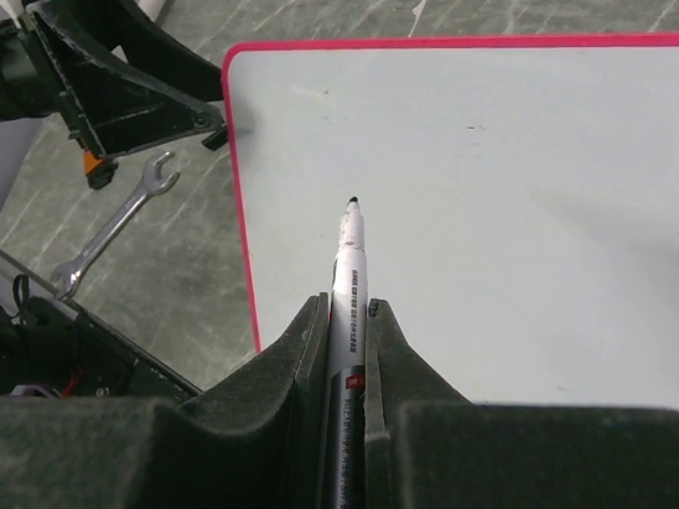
Question: Given 95 mm, is the spot at pixel [621, 43] nearer the camera than that? Answer yes or no.
Answer: No.

Question: How much is the distance from the spot at pixel [293, 228] to the spot at pixel [280, 212]?
Answer: That's roughly 16 mm.

Question: Depth check: which is nearer the camera, the spot at pixel [78, 353] or the spot at pixel [521, 269]?
Answer: the spot at pixel [521, 269]

Question: the depth at the spot at pixel [328, 202]?
Answer: Somewhere near 365 mm.

Question: Checking: how far is the spot at pixel [280, 212] from my camera right now?
Answer: I'd estimate 397 mm.

Question: Along the viewing direction, how far away is the spot at pixel [293, 228]?
Answer: Close to 394 mm.

